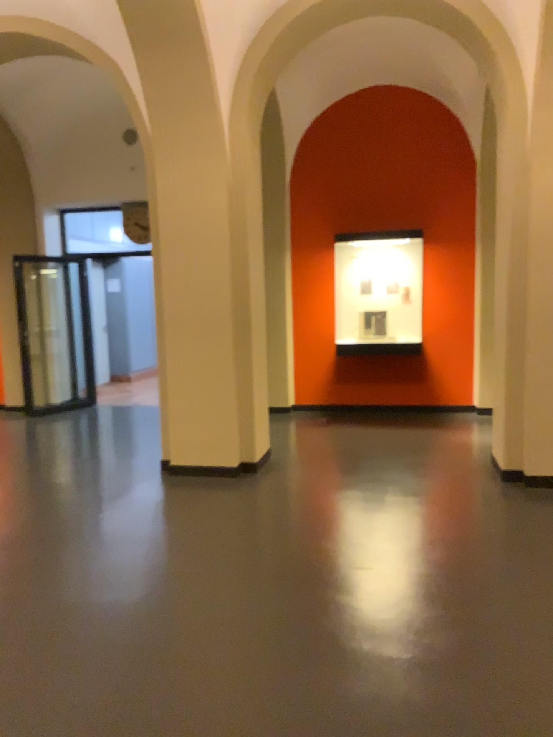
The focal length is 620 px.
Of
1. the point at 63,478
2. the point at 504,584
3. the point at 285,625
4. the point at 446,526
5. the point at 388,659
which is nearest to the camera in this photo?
the point at 388,659

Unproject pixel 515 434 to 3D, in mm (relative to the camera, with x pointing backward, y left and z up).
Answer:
(-4574, -1772, -548)

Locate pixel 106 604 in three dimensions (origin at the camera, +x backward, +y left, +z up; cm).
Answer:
(-294, 80, -116)

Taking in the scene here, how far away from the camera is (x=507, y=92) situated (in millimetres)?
4277

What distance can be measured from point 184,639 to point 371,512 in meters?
1.74

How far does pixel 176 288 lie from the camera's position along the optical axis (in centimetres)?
474

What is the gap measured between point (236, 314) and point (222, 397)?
675mm

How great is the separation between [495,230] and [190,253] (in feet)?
7.42

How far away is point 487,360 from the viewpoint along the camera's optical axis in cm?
470

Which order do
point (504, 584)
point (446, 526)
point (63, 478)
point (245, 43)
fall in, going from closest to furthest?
point (504, 584) < point (446, 526) < point (245, 43) < point (63, 478)

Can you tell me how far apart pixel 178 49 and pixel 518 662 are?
4.11m

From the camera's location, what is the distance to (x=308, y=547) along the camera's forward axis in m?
3.54

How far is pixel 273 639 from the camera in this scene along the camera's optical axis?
103 inches

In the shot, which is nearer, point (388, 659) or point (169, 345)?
point (388, 659)

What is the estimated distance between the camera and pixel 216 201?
477 cm

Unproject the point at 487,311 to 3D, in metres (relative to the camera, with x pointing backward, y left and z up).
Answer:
(-4.61, -1.57, 0.37)

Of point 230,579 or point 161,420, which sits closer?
point 230,579

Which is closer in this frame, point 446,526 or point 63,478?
point 446,526

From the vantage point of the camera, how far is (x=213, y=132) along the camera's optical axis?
4605mm

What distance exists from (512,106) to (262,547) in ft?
11.1

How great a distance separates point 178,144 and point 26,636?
3382 millimetres

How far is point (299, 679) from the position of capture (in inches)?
92.2

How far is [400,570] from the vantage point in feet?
10.6
